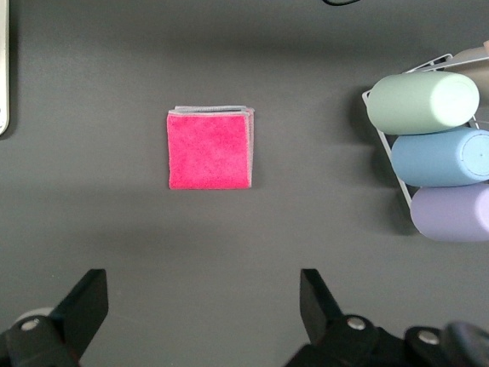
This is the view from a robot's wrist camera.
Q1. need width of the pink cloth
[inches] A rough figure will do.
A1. I'd put it at 5 inches.

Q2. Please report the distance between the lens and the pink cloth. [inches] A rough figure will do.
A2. Estimated at 19 inches.

